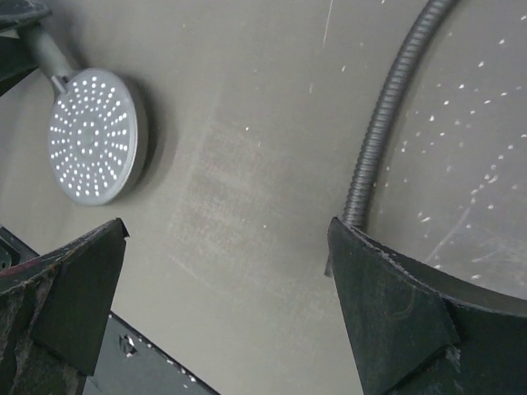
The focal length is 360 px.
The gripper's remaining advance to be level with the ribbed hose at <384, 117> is 8.6 centimeters.
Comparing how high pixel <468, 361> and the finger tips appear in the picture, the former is lower.
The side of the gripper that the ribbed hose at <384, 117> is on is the right.
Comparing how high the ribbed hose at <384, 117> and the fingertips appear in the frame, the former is higher.
